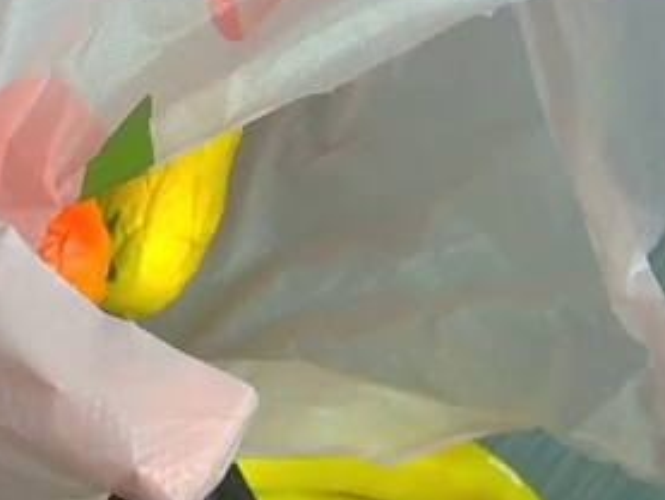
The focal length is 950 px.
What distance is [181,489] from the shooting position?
4.44 inches

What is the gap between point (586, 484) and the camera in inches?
20.23

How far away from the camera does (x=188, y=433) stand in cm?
11.8

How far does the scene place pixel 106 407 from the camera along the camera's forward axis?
11.7cm

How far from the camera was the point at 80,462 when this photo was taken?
11.9 centimetres
